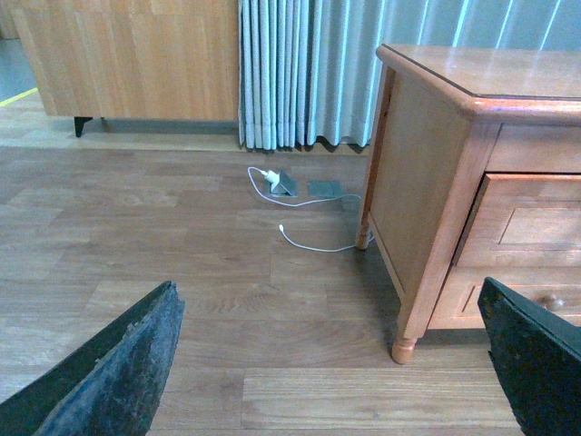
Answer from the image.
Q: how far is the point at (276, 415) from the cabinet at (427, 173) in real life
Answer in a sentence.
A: Measured in 3D, the distance from the cabinet at (427, 173) to the point at (276, 415) is 458mm.
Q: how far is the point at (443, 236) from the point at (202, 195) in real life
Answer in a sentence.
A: Measured in 3D, the distance from the point at (202, 195) to the point at (443, 236) is 852mm.
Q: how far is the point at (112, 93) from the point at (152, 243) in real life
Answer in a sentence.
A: Measured in 3D, the distance from the point at (152, 243) to the point at (112, 93) is 811mm.
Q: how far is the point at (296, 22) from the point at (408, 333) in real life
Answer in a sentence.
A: Measured in 3D, the distance from the point at (408, 333) to the point at (296, 22) is 1069mm.
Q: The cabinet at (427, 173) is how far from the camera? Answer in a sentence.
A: The photo places the cabinet at (427, 173) at a depth of 530mm.
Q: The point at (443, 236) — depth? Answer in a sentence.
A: Relative to the camera, the point at (443, 236) sits at a depth of 501mm.
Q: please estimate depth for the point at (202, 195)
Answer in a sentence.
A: By my estimate, the point at (202, 195) is 1185mm from the camera.
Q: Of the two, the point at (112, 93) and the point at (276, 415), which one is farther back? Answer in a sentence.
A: From the camera's viewpoint, the farther of the point at (112, 93) and the point at (276, 415) is the point at (112, 93).
